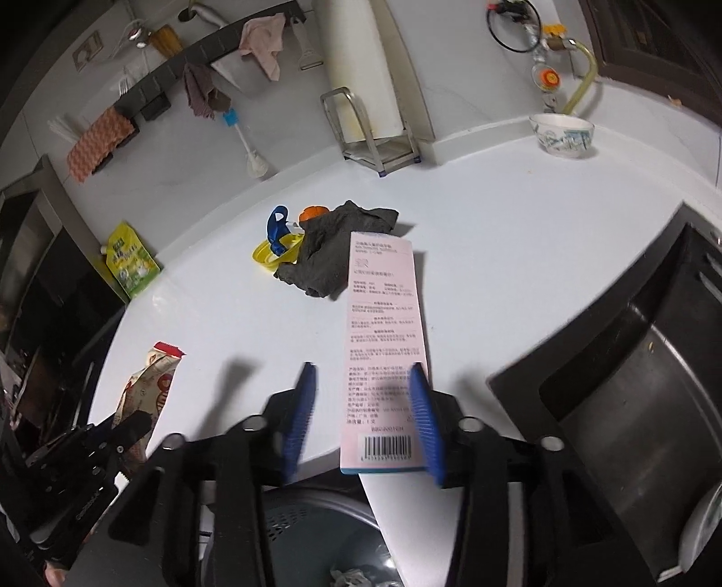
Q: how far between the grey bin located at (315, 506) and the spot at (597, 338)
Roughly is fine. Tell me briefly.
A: About 259 mm, straight-line.
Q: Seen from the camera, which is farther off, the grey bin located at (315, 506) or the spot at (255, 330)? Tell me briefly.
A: The spot at (255, 330) lies farther out.
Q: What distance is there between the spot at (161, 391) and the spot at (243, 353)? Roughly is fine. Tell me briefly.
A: Looks like 94 mm.
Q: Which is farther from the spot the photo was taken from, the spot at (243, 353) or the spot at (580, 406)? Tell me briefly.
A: The spot at (243, 353) is the farther one.
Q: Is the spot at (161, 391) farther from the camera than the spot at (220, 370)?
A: no
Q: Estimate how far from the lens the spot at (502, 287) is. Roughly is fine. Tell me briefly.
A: Around 200 mm.
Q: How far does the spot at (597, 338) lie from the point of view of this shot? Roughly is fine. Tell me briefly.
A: The depth is 141 mm.
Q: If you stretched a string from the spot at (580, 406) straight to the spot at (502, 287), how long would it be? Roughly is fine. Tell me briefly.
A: Around 111 mm, point to point.
